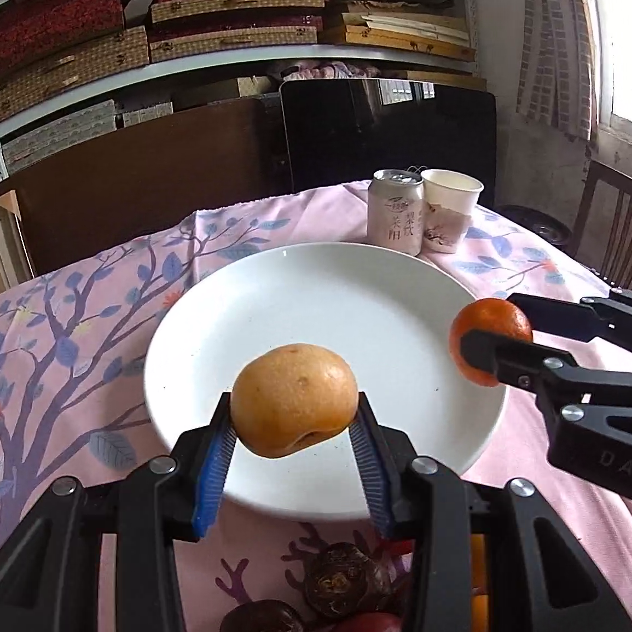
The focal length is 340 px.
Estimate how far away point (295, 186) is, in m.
0.990
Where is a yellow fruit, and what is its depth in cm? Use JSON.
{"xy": [293, 400], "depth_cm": 9.2}
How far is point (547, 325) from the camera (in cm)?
13.6
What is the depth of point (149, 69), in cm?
71.1
